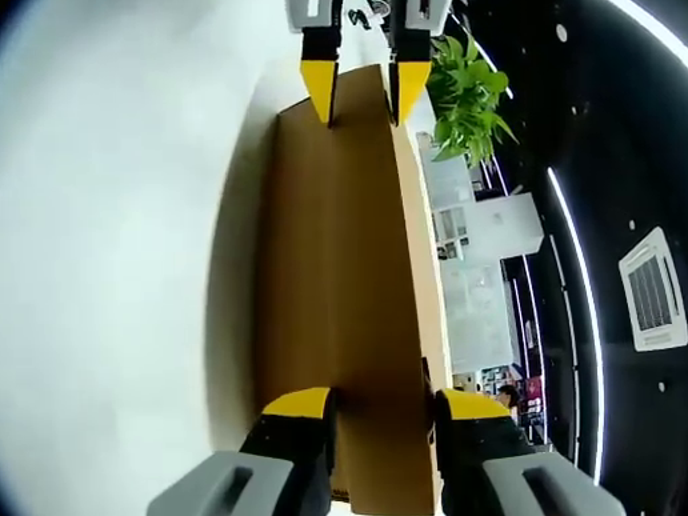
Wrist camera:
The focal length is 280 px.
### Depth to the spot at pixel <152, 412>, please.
Maybe 94 millimeters.

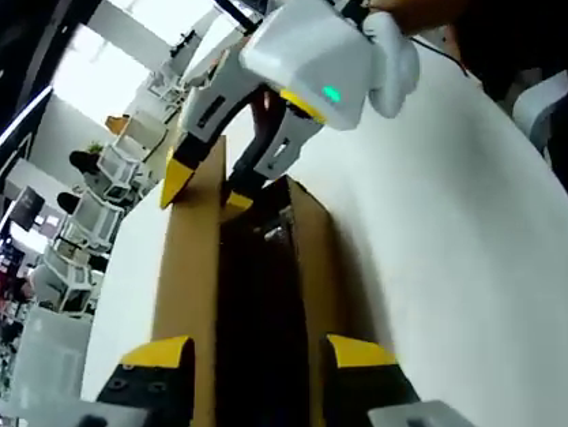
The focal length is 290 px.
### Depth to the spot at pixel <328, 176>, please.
Maybe 434 millimeters.

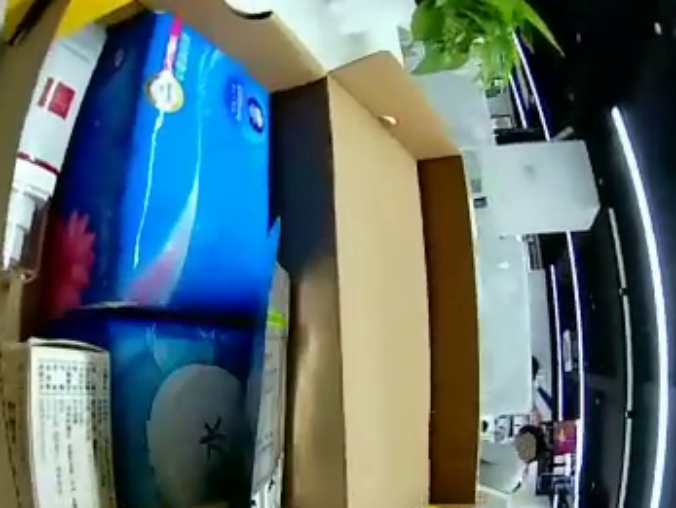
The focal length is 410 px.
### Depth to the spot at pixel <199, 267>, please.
Maybe 155 millimeters.

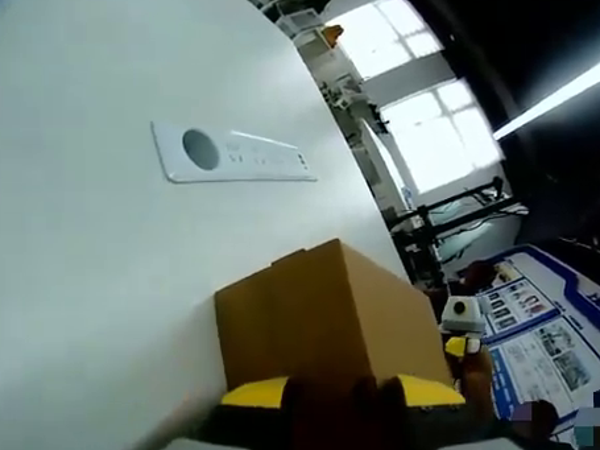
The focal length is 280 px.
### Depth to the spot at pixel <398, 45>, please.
Maybe 4173 millimeters.

